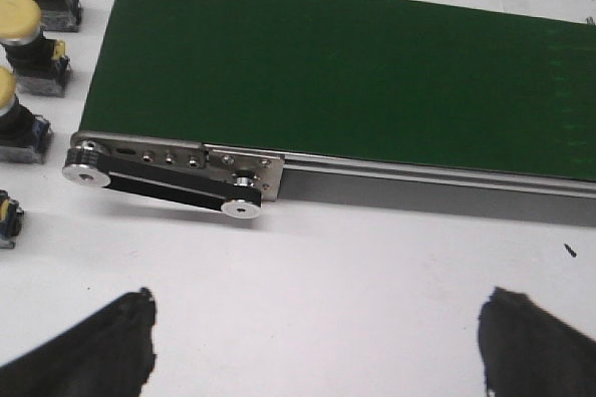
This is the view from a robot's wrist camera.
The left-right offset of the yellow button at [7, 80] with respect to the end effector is 0.192m left.
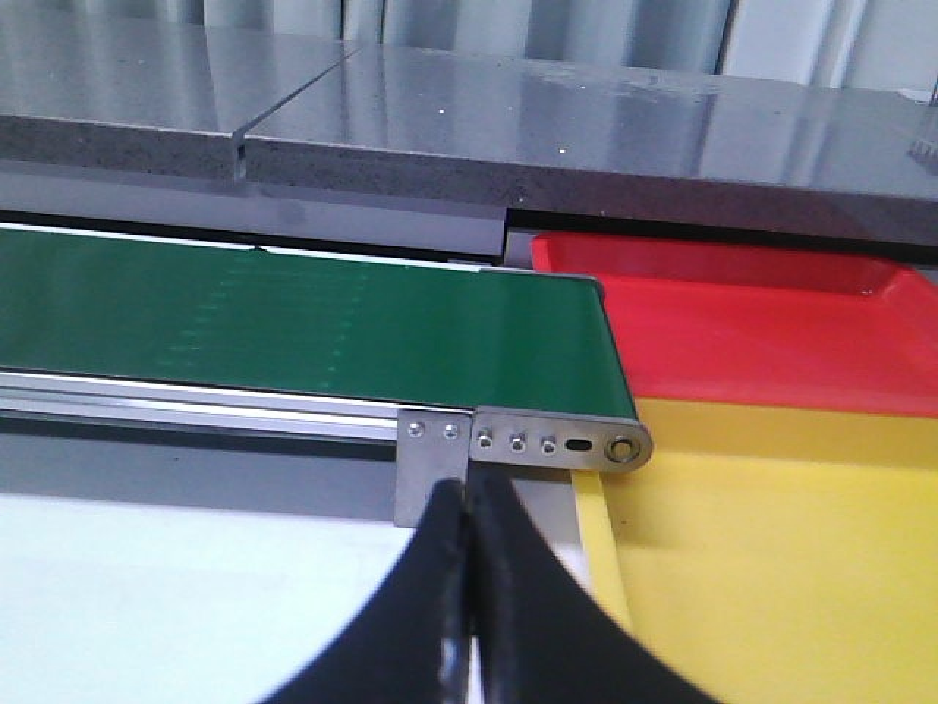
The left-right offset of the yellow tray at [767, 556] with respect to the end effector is 0.143m right.
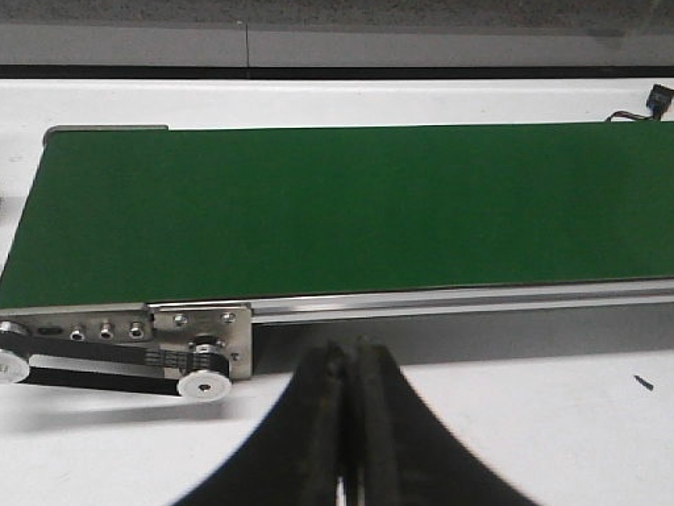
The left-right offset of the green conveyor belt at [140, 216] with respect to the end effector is 0.116m left.
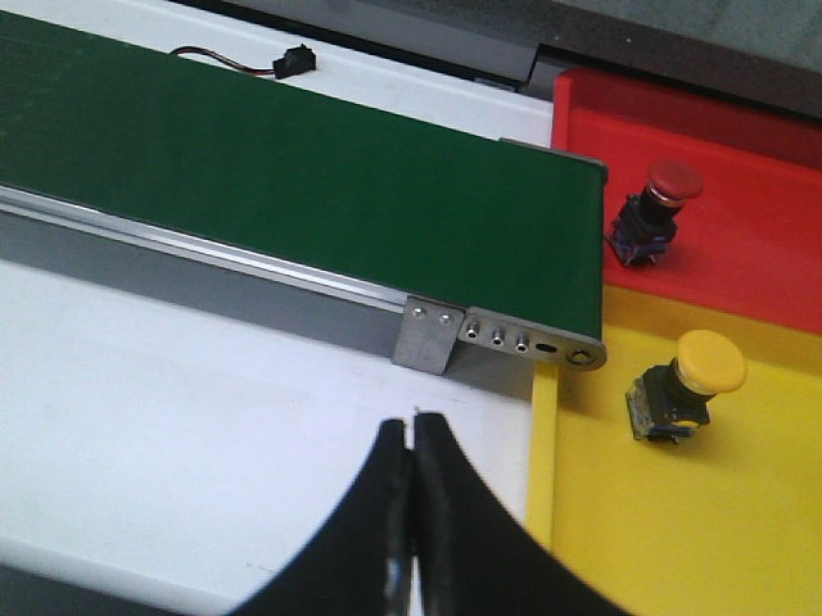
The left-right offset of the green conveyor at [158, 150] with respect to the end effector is 0.151m left.
